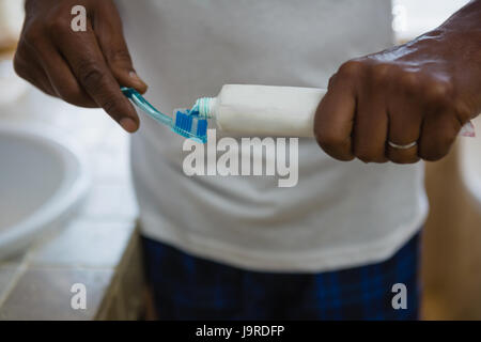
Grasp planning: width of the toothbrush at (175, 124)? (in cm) 1.5 centimetres.
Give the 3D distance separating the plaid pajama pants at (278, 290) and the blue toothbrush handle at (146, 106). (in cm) 30.8 centimetres.
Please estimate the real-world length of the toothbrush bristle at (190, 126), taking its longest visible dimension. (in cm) 2.9 centimetres.
